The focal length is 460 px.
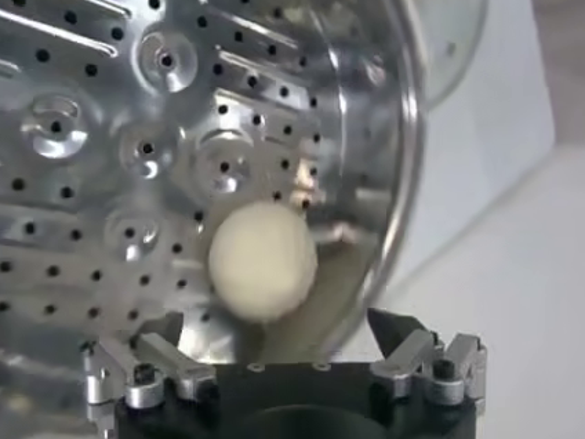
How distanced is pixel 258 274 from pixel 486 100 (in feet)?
1.549

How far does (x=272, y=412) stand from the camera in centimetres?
13.6

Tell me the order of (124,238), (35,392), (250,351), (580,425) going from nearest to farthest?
(35,392) → (124,238) → (250,351) → (580,425)

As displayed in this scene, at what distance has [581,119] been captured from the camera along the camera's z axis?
0.735 metres

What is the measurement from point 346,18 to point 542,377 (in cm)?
37.0

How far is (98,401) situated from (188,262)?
0.134 metres

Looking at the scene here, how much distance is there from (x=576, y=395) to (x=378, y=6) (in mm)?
373

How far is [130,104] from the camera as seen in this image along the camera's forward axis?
248 millimetres

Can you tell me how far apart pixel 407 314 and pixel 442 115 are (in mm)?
250

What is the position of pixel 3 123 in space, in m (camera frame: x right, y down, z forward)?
(-0.147, -0.049, 0.218)

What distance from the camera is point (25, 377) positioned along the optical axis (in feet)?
0.771

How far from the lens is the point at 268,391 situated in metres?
0.149

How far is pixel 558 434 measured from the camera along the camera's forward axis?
39.2cm

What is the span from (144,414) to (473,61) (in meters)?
0.587

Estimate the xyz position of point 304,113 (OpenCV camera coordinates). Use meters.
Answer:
(0.007, -0.071, 0.306)

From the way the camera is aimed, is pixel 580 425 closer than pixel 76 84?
No

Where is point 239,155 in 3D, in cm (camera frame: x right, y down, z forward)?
(-3.4, -4.1, 28.9)

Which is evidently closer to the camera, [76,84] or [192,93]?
[76,84]

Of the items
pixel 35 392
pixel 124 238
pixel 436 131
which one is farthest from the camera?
pixel 436 131

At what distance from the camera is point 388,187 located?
29.5cm

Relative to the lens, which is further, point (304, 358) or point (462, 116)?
point (462, 116)

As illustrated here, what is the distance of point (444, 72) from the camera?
56.2 centimetres

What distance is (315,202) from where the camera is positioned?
1.059 ft
